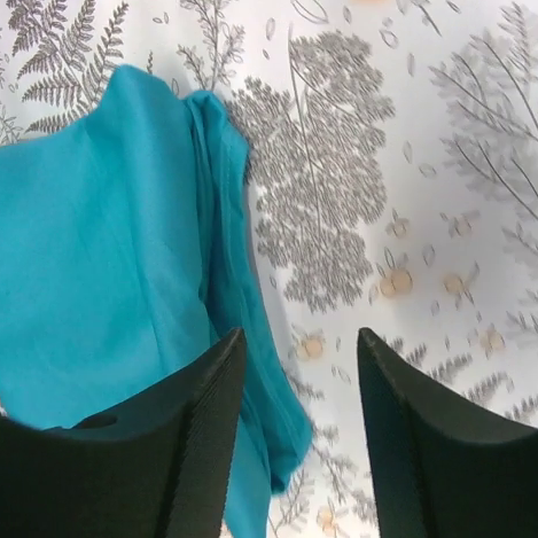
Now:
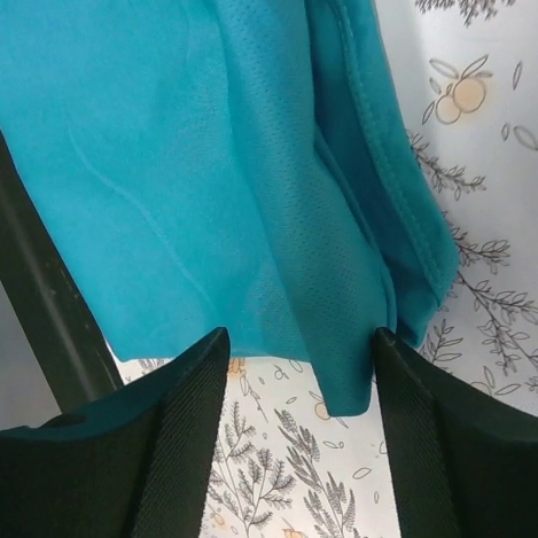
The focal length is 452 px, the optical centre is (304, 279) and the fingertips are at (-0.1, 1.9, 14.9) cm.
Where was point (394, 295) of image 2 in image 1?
[268, 460]
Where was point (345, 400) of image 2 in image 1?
[249, 537]
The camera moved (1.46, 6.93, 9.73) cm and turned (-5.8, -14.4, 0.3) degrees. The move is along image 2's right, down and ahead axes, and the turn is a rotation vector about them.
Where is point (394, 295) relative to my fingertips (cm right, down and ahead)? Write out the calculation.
Same point in image 1: (268, 460)
Lens distortion: small
Without the rotation = (268, 460) rotated by (5.8, 14.4, -0.3) degrees = (383, 410)
Disparity in y = 410 - 295 = 115 px
Pixels from centre = 410 - 279 = 131 px
Depth = (focal length * move down - pixels from centre * move ahead) / disparity = (452 * 6.93 - 131 * 9.73) / 115 = (3132.36 - 1274.63) / 115 = 1857.73 / 115 = 16.2 cm
Right of the camera = (x - centre x) * depth / focal length = (394 - 304) * 16.2 / 452 = 3.2 cm
Down from the camera = (y - centre y) * depth / focal length = (295 - 279) * 16.2 / 452 = 0.6 cm
Offset = (right, down, depth) - fingertips = (3.2, 0.6, 16.2) - (-0.1, 1.9, 14.9) = (3.3, -1.3, 1.3) cm
Would closing now pinch that exact spot? no
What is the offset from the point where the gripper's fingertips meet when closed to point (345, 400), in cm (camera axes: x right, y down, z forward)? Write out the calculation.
Same point in image 1: (249, 537)
Lens distortion: small
Without the rotation = (249, 537) rotated by (5.8, 14.4, -0.3) degrees = (364, 480)
Disparity in y = 480 - 400 = 80 px
Pixels from centre = 480 - 279 = 201 px
Depth = (focal length * move down - pixels from centre * move ahead) / disparity = (452 * 6.93 - 201 * 9.73) / 80 = (3132.36 - 1955.73) / 80 = 1176.63 / 80 = 14.7 cm
Right of the camera = (x - centre x) * depth / focal length = (345 - 304) * 14.7 / 452 = 1.3 cm
Down from the camera = (y - centre y) * depth / focal length = (400 - 279) * 14.7 / 452 = 3.9 cm
Offset = (right, down, depth) - fingertips = (1.3, 3.9, 14.7) - (-0.1, 1.9, 14.9) = (1.4, 2.0, -0.2) cm
Would closing now pinch that exact spot? maybe
